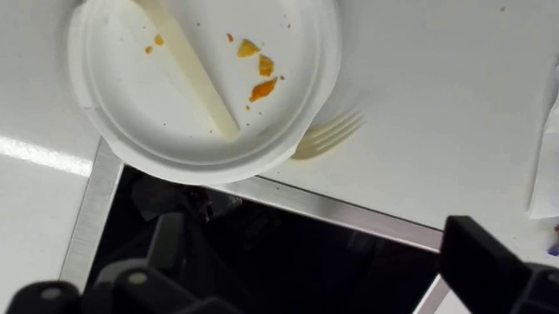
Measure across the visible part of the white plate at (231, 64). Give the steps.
True size ~ 14.8 cm
Endpoints: (68, 64), (339, 64)
Size in the image = 339 - 68 = 271 px
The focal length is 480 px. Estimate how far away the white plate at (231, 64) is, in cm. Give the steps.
Distance from the camera = focal length * true size / size in the image = 480 * 14.8 / 271 = 26.2 cm
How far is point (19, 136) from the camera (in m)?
0.28
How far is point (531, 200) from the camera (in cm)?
34.8
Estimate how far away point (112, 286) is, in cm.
11.3
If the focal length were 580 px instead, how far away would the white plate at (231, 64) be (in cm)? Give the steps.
Distance from the camera = focal length * true size / size in the image = 580 * 14.8 / 271 = 31.7 cm
